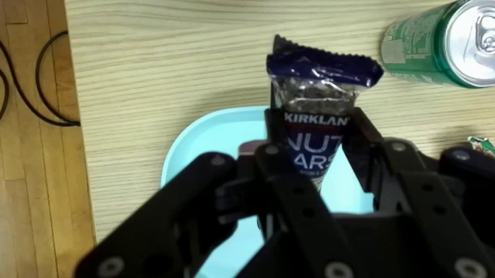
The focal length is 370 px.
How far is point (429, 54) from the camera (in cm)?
23.4
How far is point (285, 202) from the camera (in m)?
0.092
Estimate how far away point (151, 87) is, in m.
0.323
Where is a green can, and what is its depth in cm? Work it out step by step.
Position in the image: (455, 40)
Endpoints: (449, 3), (466, 87)
Span in the image = √((466 - 449)² + (87 - 3)²) = 86 px
True span ≈ 5.2 cm
Depth = focal length · true span / span in the image = 370 · 5.2 / 86 = 22.4 cm
